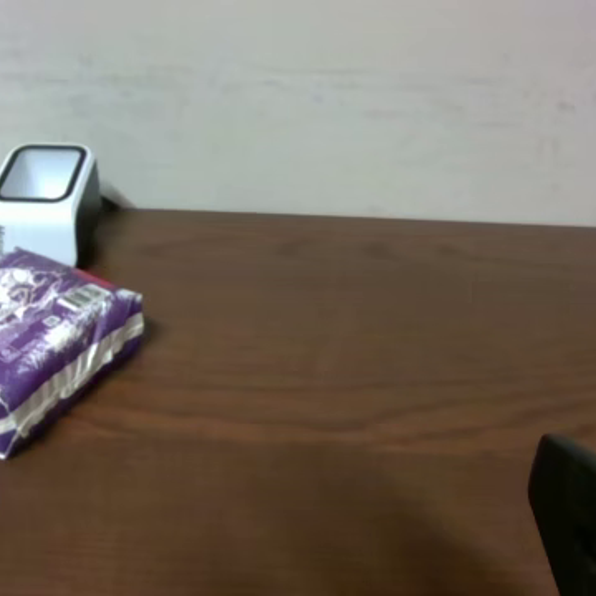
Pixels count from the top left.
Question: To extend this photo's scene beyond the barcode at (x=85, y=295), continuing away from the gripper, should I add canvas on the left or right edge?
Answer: left

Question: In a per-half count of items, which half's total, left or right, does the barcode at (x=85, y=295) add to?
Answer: left

